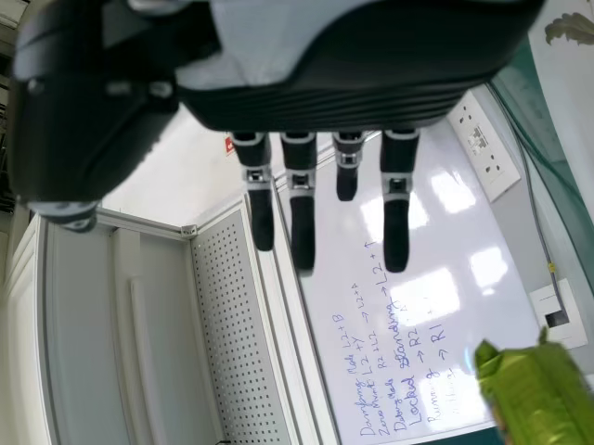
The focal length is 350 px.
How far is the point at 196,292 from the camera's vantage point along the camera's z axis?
67.6cm

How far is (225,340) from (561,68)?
2.096 ft

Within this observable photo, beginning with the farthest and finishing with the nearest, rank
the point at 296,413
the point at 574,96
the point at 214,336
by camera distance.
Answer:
1. the point at 214,336
2. the point at 296,413
3. the point at 574,96

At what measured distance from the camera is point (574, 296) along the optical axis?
1.140 ft

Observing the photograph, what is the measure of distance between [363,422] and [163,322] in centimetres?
38.6

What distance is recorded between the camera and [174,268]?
0.661 m

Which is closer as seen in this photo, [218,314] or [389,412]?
[389,412]

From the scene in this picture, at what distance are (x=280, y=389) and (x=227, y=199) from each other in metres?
0.377

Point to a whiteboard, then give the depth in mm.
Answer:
(371, 324), 516 mm

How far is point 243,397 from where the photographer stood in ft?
1.848

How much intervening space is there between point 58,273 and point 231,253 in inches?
12.36

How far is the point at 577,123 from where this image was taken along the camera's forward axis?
0.661ft

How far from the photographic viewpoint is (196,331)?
2.071ft

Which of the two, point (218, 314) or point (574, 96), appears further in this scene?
point (218, 314)

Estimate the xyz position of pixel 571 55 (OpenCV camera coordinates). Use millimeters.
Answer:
(156, -102, 171)

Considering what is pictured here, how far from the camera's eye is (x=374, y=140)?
557mm

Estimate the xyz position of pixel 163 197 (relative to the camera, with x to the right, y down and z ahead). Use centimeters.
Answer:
(-38.7, -4.7, 79.1)

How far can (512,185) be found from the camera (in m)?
0.417
